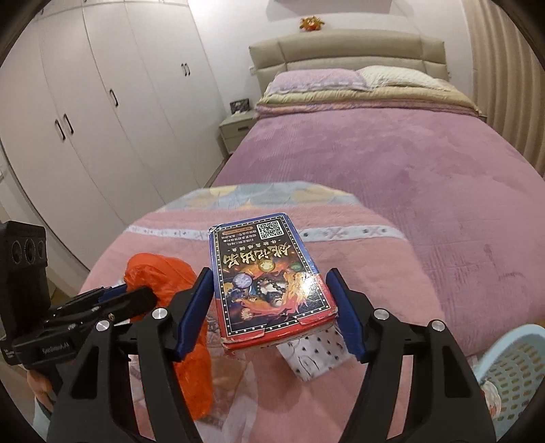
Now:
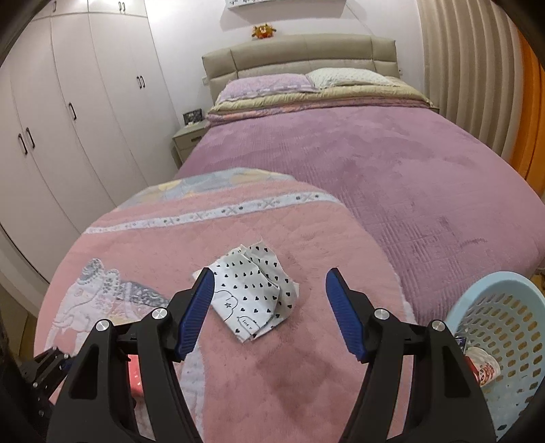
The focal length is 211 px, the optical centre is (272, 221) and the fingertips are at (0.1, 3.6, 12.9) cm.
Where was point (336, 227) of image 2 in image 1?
[402, 270]
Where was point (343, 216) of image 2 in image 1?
[409, 257]
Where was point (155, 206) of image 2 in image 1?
[207, 214]
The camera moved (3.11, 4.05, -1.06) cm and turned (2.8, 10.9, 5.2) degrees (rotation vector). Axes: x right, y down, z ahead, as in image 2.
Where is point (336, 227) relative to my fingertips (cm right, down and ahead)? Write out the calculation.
In image 1: (402, 270)
Lens distortion: too large to triangulate
Depth by eye: about 20.5 cm
Right of the camera: about 6.4 cm
Down from the camera: about 0.6 cm
From the fingertips = (right, down, depth) - fingertips = (6.4, 0.6, 20.5) - (0.1, 3.6, 12.9) = (6.3, -3.0, 7.6) cm
Between the fingers? no
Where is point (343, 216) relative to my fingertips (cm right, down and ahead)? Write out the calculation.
In image 1: (409, 257)
Lens distortion: too large to triangulate
Depth by eye: about 21.7 cm
Right of the camera: about 7.6 cm
Down from the camera: about -0.6 cm
From the fingertips = (right, down, depth) - fingertips = (7.6, -0.6, 21.7) - (0.1, 3.6, 12.9) = (7.5, -4.2, 8.8) cm
Between the fingers? no
